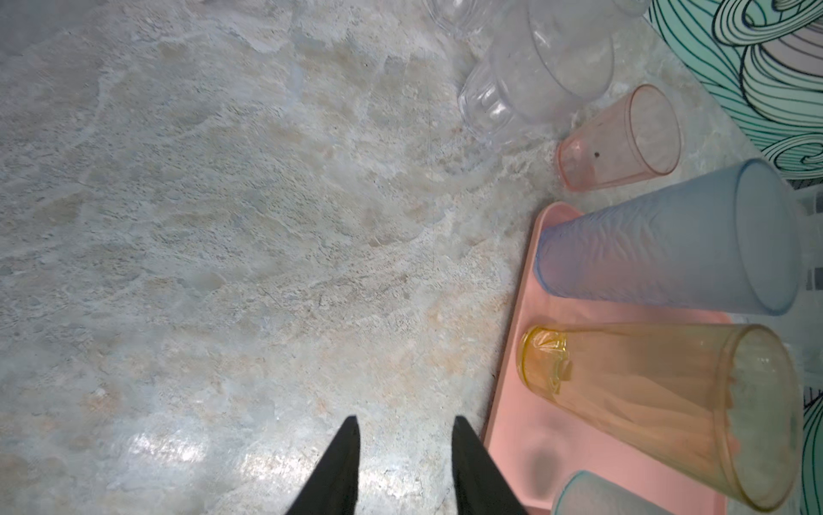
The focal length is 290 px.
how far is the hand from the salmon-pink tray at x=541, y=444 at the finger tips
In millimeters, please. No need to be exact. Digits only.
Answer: 237
